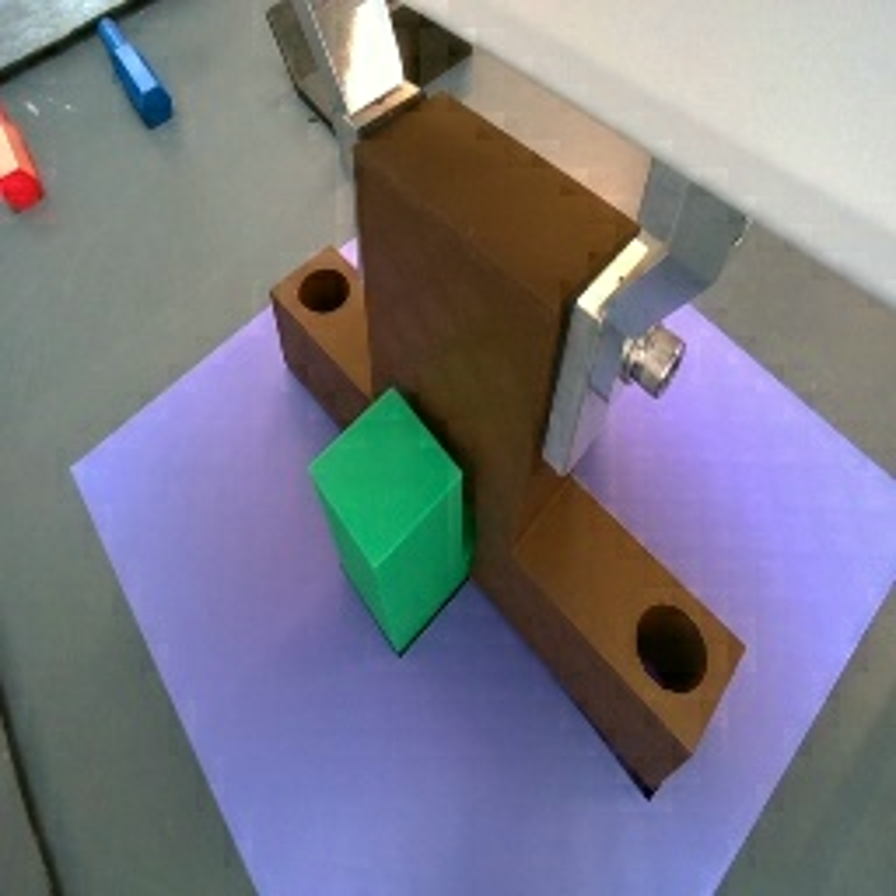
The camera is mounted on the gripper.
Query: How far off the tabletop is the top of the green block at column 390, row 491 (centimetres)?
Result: 10.7
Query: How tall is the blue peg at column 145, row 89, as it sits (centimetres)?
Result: 2.0
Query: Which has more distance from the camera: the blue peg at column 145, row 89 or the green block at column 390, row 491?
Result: blue peg
